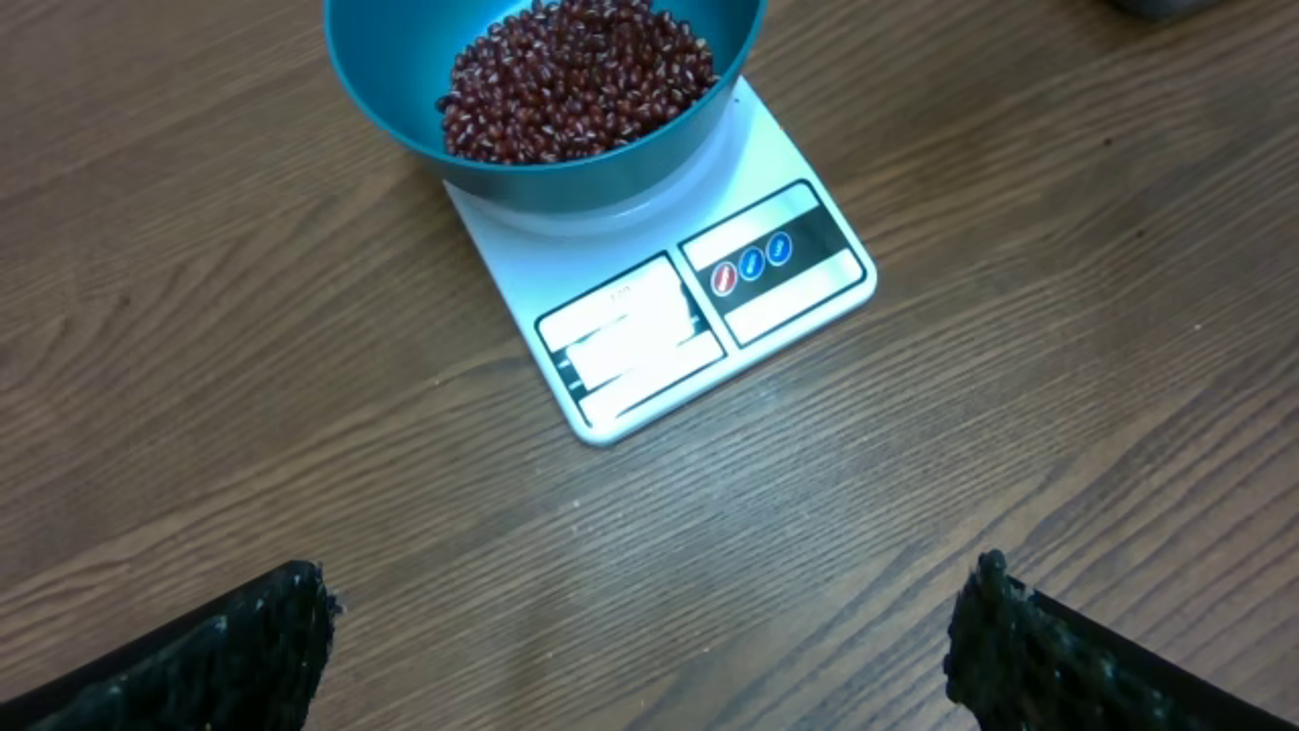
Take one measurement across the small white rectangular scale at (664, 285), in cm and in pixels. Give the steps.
Real size: about 15.2 cm
Edges: (515, 322), (809, 165)
Apparent size = sqrt((809 - 515)^2 + (322 - 165)^2) = 333 px
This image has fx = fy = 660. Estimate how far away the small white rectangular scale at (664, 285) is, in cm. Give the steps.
Distance from the camera = focal length * real size / apparent size = 660 * 15.2 / 333 = 30.1 cm
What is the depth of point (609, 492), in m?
0.29
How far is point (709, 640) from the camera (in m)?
0.27
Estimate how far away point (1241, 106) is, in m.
0.32
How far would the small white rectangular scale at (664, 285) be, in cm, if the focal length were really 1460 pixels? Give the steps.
Distance from the camera = focal length * real size / apparent size = 1460 * 15.2 / 333 = 66.6 cm
